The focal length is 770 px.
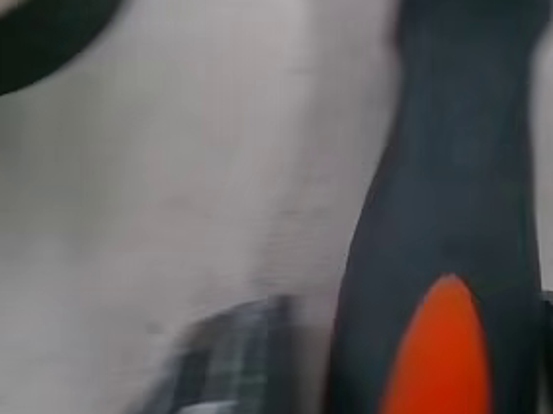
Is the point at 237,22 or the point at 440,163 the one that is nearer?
the point at 440,163

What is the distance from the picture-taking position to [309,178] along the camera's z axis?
4.40 inches

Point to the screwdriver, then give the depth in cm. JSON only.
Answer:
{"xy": [438, 360], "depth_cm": 8.3}

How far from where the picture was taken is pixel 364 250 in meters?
0.09

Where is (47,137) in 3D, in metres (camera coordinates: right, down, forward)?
(-0.033, -0.010, 0.114)

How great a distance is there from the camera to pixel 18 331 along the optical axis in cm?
10.8

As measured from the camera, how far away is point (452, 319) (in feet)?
0.28

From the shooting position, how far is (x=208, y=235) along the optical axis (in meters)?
0.11

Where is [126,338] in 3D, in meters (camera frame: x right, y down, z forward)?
(-0.021, 0.018, 0.107)

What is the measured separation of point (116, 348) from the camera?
10.7 centimetres

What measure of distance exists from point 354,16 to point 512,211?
1.67 inches

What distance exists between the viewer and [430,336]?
0.275 ft

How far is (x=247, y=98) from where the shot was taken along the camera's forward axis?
0.376 ft

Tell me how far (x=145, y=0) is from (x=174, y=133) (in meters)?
0.02

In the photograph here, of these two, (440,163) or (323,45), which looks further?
(323,45)
